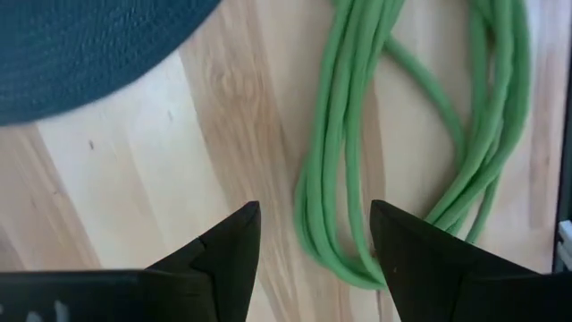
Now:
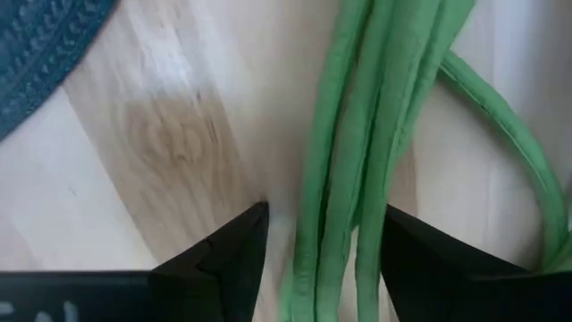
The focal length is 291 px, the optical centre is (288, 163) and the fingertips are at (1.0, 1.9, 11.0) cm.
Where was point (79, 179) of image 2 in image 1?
[176, 108]
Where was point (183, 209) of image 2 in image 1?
[238, 133]
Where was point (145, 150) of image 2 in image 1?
[219, 91]
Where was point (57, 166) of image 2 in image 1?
[164, 99]
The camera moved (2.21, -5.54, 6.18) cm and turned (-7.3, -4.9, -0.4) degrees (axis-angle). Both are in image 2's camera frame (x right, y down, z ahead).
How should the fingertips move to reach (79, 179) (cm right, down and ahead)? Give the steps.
Match in image 1: (176, 108)
Lens distortion: small
Without the rotation = (176, 108) rotated by (7.3, 4.9, 0.4) degrees = (201, 70)
Shift in x = 201 − 79 = 122 px
Pixels from centre = 201 − 288 = -87 px
Depth = (focal length × move right − pixels from centre × move ahead) / shift = (291 × 2.21 − (-87) × 6.18) / 122 = (643.11 − (-537.66)) / 122 = 1180.77 / 122 = 9.7 cm
Right of the camera = (x − centre x) × depth / focal length = (79 − 288) × 9.7 / 291 = -7.0 cm
Down from the camera = (y − centre y) × depth / focal length = (179 − 163) × 9.7 / 291 = 0.5 cm
Offset = (right, down, depth) − fingertips = (-7.0, 0.5, 9.7) − (1.0, 1.9, 11.0) = (-8.0, -1.4, -1.3) cm
Between the fingers? no
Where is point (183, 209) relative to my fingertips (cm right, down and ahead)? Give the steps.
Match in image 1: (238, 133)
Lens distortion: small
Without the rotation = (238, 133) rotated by (7.3, 4.9, 0.4) degrees = (263, 95)
Shift in y = 95 − 209 = -114 px
Pixels from centre = 95 − 163 = -68 px
Depth = (focal length × move down − pixels from centre × move ahead) / shift = (291 × (-5.54) − (-68) × 6.18) / (-114) = (-1612.14 − (-420.24)) / (-114) = -1191.9 / (-114) = 10.5 cm
Right of the camera = (x − centre x) × depth / focal length = (183 − 288) × 10.5 / 291 = -3.8 cm
Down from the camera = (y − centre y) × depth / focal length = (209 − 163) × 10.5 / 291 = 1.7 cm
Offset = (right, down, depth) − fingertips = (-3.8, 1.7, 10.5) − (1.0, 1.9, 11.0) = (-4.8, -0.2, -0.5) cm
Between the fingers? maybe
